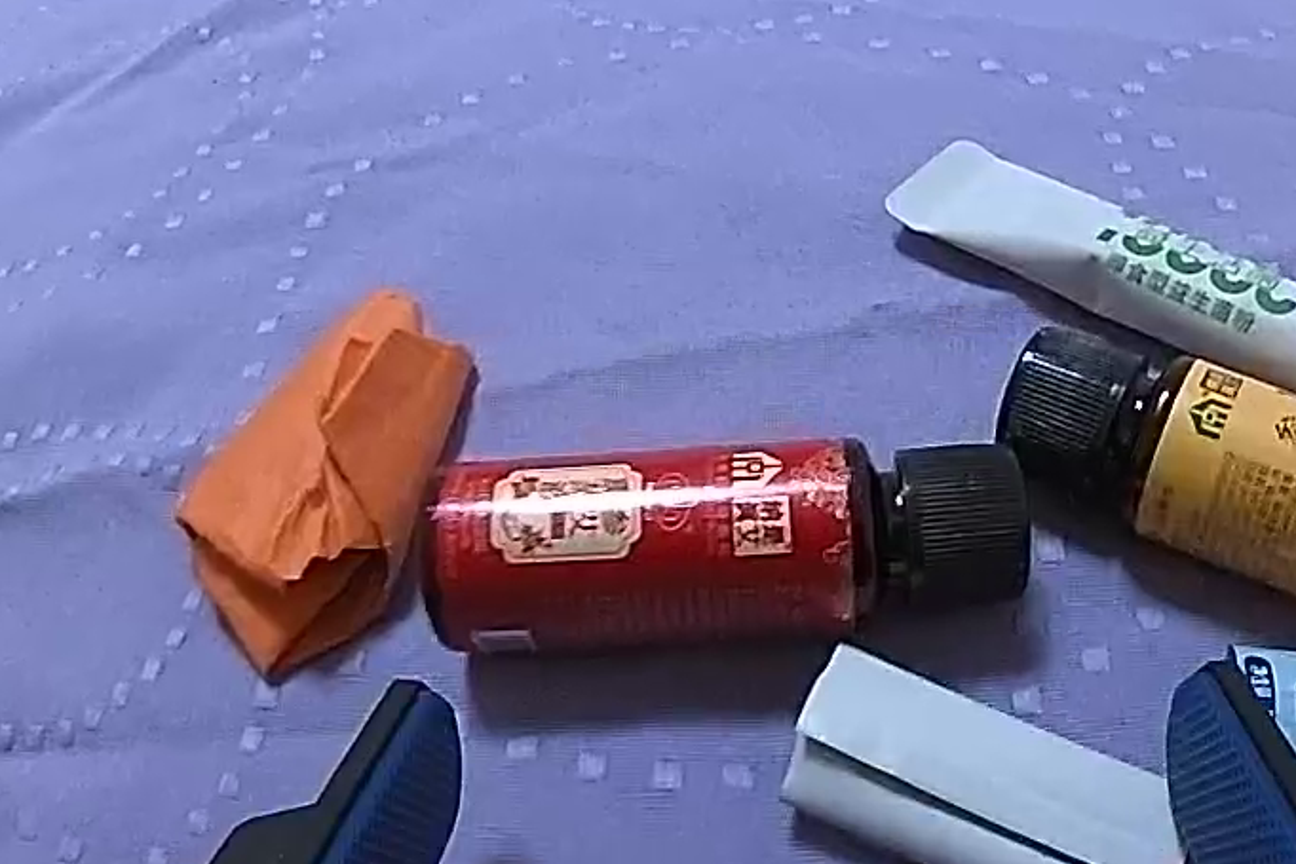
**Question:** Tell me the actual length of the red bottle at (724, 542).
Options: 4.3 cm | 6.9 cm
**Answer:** 6.9 cm

